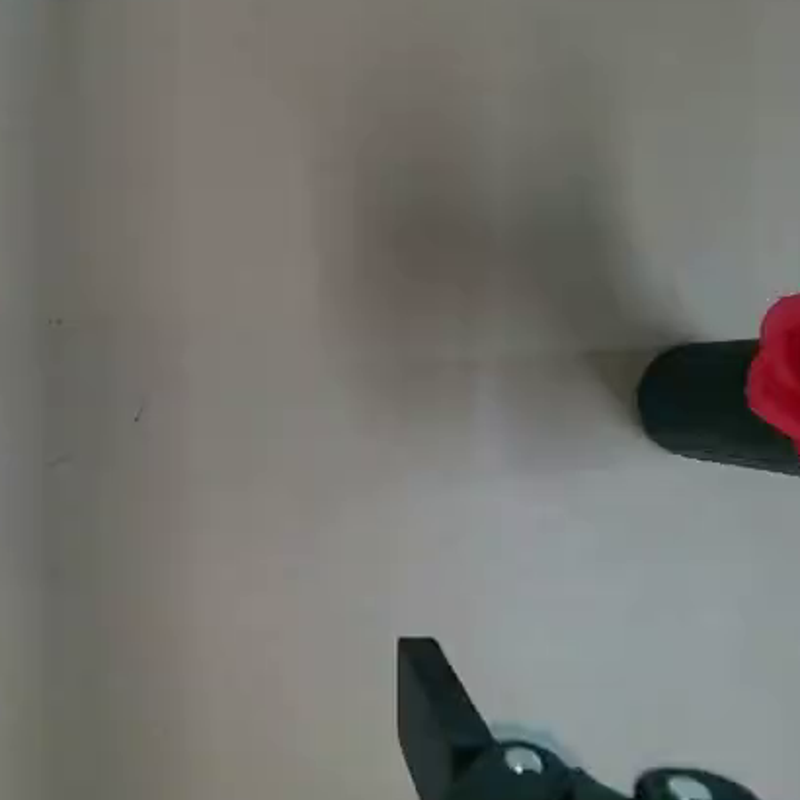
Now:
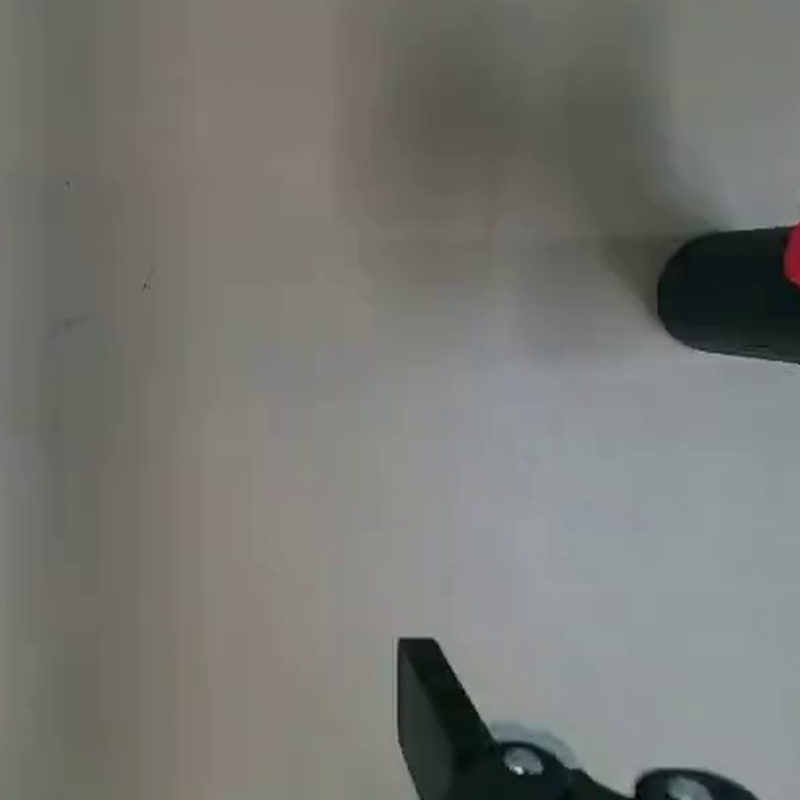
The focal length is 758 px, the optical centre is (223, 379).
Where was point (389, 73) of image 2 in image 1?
[362, 207]
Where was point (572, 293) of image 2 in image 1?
[555, 406]
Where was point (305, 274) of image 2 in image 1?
[293, 399]
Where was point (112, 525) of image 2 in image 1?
[110, 661]
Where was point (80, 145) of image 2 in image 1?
[71, 286]
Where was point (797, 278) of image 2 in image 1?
[757, 409]
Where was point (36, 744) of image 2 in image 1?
out of view
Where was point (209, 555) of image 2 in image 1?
[211, 687]
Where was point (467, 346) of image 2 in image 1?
[456, 463]
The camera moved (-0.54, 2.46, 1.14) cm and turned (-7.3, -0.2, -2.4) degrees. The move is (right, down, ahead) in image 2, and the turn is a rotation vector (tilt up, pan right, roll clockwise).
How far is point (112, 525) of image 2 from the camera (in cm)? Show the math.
Match in image 1: (110, 661)
Lens distortion: small
Without the rotation = (110, 661) rotated by (7.3, 0.2, 2.4) degrees = (108, 551)
Parallax in y = 551 - 525 = 26 px
Pixels from centre = 551 - 379 = 172 px
Depth = (focal length * move down - pixels from centre * move ahead) / parallax = (758 * 2.46 - 172 * 1.14) / 26 = (1864.68 - 196.08) / 26 = 1668.6 / 26 = 64.2 cm
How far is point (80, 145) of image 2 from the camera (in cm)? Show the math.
Match in image 1: (71, 286)
Lens distortion: small
Without the rotation = (71, 286) rotated by (7.3, 0.2, 2.4) degrees = (76, 180)
Parallax in y = 180 - 145 = 35 px
Pixels from centre = 180 - 379 = -199 px
Depth = (focal length * move down - pixels from centre * move ahead) / parallax = (758 * 2.46 - (-199) * 1.14) / 35 = (1864.68 - (-226.86)) / 35 = 2091.54 / 35 = 59.8 cm
